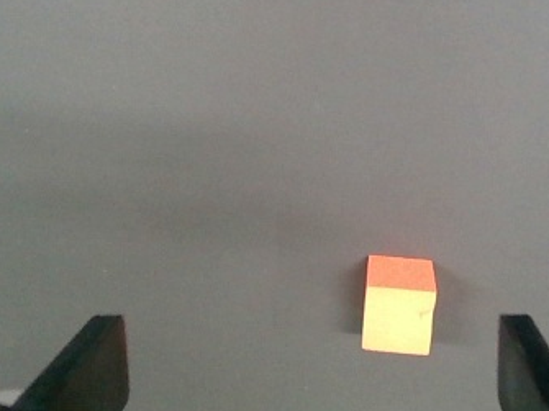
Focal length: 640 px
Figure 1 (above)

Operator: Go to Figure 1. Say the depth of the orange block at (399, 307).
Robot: 0.550 m
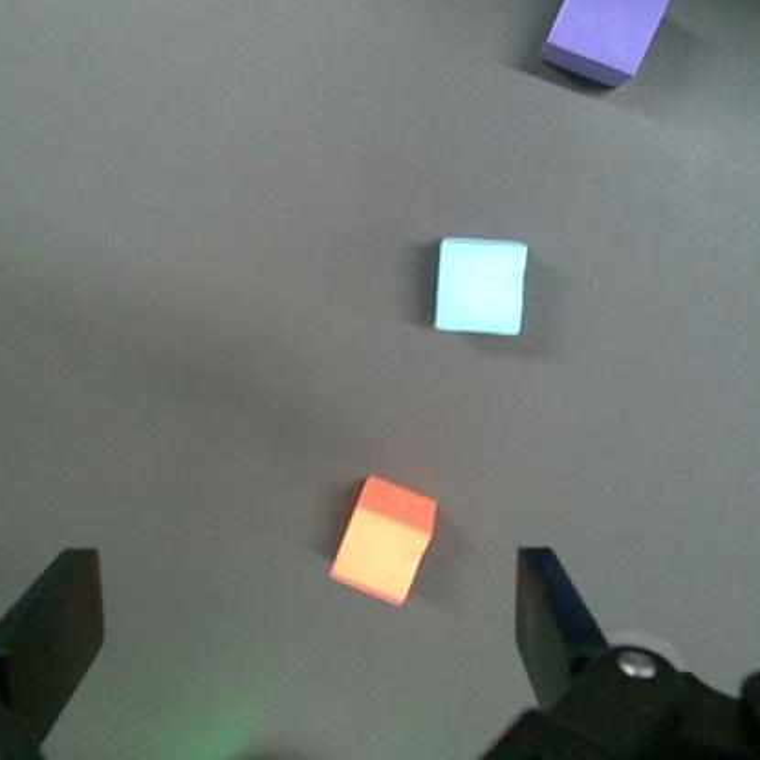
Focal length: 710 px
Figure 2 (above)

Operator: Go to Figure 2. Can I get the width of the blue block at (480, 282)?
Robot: 0.061 m
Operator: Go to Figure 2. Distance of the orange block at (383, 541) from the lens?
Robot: 0.542 m
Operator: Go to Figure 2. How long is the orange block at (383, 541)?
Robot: 0.088 m
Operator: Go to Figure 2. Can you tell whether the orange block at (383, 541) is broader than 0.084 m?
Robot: No
